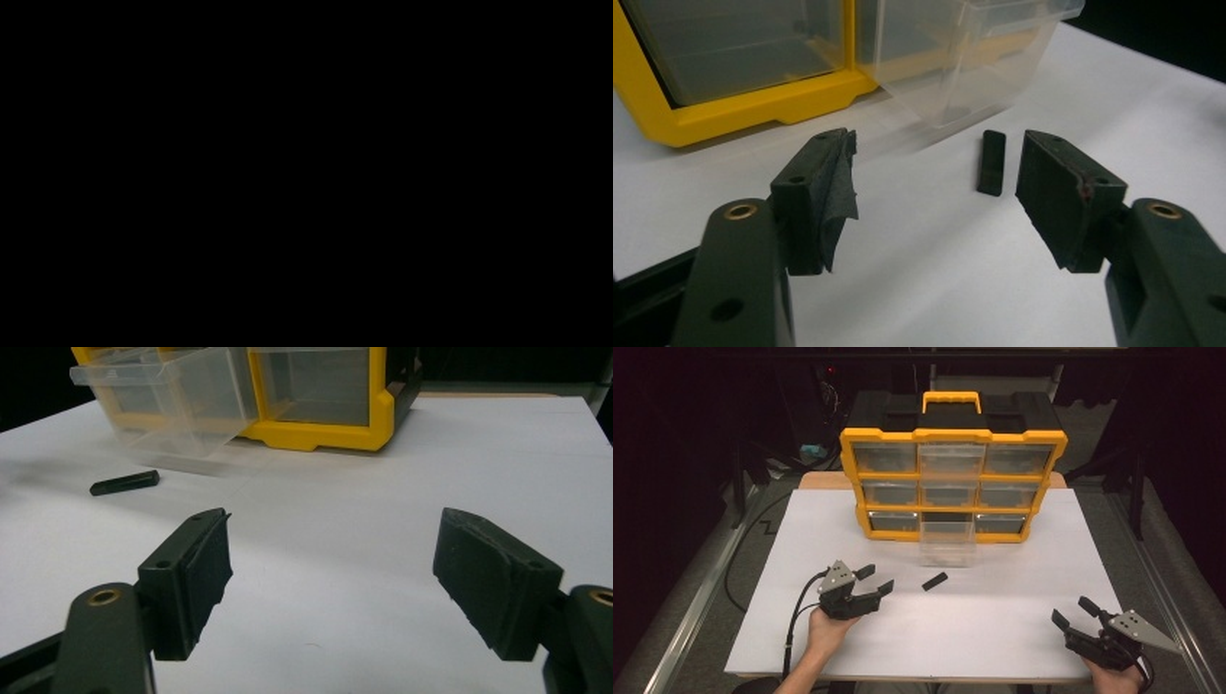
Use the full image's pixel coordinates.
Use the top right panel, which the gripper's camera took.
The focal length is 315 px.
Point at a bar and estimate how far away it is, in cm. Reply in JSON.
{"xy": [991, 162], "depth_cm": 21.9}
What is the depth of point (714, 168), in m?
0.19
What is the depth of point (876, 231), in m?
0.17
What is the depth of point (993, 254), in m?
0.17
